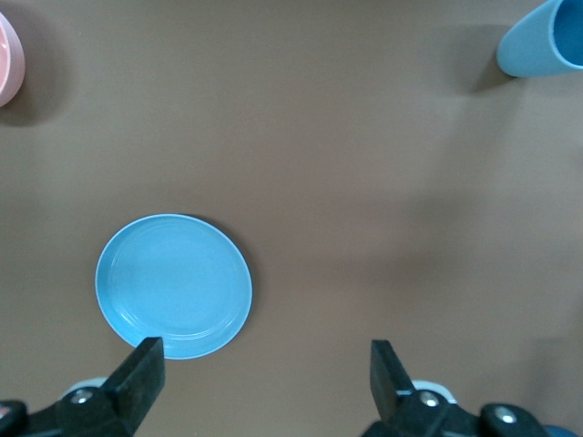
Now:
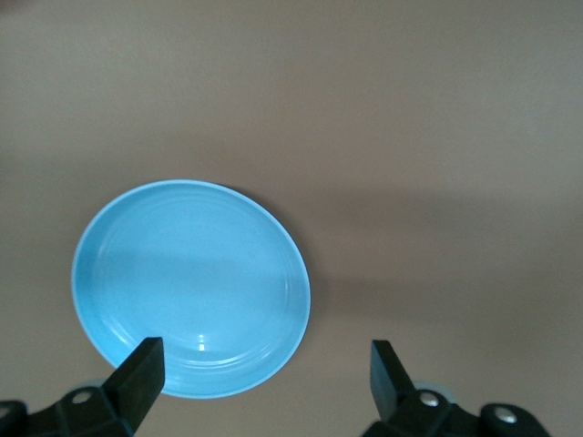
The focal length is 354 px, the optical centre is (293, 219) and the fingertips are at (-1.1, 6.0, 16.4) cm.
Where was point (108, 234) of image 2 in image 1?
[117, 253]
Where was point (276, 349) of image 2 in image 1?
[234, 320]
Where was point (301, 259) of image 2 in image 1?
[244, 260]
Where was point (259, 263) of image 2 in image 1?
[218, 264]
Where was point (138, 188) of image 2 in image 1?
[134, 222]
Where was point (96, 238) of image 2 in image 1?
[108, 257]
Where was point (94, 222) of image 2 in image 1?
[107, 247]
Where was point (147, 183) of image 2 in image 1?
[139, 218]
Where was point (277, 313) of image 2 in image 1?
[233, 298]
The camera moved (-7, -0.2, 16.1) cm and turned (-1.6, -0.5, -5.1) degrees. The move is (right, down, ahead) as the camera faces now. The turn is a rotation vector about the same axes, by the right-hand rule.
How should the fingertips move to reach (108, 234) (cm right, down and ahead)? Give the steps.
Same point in image 1: (117, 253)
Lens distortion: small
Without the rotation = (117, 253) rotated by (1.6, 0.5, 5.1) degrees = (119, 227)
Disparity in x = 119 − 108 = 11 px
Pixels from centre = 119 − 293 = -174 px
Depth = (focal length × move right − pixels from centre × move ahead) ÷ disparity = (354 × (-7) − (-174) × 16.1) ÷ 11 = (-2478 − (-2801.4)) ÷ 11 = 323.4 ÷ 11 = 29.4 cm
Right of the camera ≈ -15.6 cm
Down from the camera ≈ 1.2 cm
From the fingertips = (right, down, depth) − fingertips = (-15.6, 1.2, 29.4) − (-1.1, 6.0, 16.4) = (-14.5, -4.8, 13.0) cm
If I closed now, would that point be between the fingertips? no
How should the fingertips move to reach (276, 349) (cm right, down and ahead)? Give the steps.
Same point in image 1: (234, 320)
Lens distortion: small
Without the rotation = (234, 320) rotated by (1.6, 0.5, 5.1) degrees = (229, 304)
Disparity in x = 229 − 276 = -47 px
Pixels from centre = 229 − 293 = -64 px
Depth = (focal length × move right − pixels from centre × move ahead) ÷ disparity = (354 × (-7) − (-64) × 16.1) ÷ (-47) = (-2478 − (-1030.4)) ÷ (-47) = -1447.6 ÷ (-47) = 30.8 cm
Right of the camera = (x − centre x) × depth ÷ focal length = (276 − 293) × 30.8 ÷ 354 = -1.5 cm
Down from the camera = (y − centre y) × depth ÷ focal length = (349 − 219) × 30.8 ÷ 354 = 11.3 cm
From the fingertips = (right, down, depth) − fingertips = (-1.5, 11.3, 30.8) − (-1.1, 6.0, 16.4) = (-0.4, 5.3, 14.4) cm
If I closed now, would that point be between the fingertips? no
